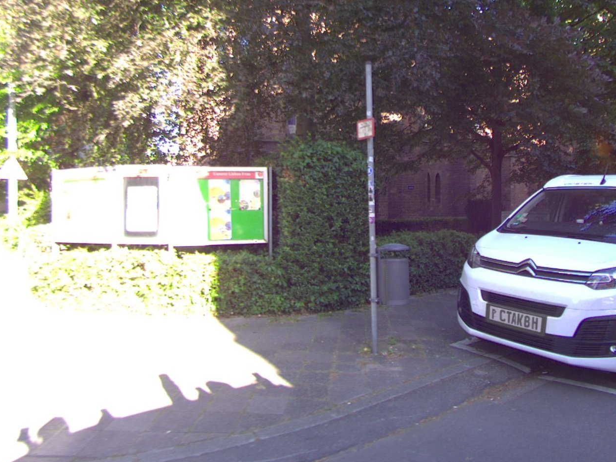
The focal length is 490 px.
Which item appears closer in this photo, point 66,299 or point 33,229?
point 66,299

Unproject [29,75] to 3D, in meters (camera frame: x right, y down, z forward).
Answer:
(-3.42, -1.84, 6.08)

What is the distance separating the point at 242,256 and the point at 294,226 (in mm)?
807

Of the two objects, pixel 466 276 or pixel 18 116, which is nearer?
pixel 466 276

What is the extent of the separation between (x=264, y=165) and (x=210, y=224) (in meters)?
1.14

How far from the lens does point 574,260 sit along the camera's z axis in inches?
170

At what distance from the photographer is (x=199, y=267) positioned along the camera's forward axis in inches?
257

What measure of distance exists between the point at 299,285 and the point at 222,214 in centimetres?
147

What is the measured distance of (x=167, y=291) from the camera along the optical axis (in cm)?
670

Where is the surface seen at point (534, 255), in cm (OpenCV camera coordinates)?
(216, 22, 458)

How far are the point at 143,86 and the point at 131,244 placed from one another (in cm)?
259

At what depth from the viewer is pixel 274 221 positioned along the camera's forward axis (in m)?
7.40

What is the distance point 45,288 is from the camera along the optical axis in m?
7.50

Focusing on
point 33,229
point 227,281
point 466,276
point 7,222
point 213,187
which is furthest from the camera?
point 7,222

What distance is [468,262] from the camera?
5.25 metres

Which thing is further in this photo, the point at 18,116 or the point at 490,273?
the point at 18,116

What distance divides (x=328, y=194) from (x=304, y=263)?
99 centimetres

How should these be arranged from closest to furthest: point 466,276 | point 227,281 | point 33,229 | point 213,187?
point 466,276, point 227,281, point 213,187, point 33,229

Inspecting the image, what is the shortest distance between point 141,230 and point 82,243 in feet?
5.33

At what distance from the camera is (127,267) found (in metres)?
6.82

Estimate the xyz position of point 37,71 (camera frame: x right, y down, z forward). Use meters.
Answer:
(-3.36, -1.91, 6.13)

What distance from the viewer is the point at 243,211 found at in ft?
23.3

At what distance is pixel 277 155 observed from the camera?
23.9ft
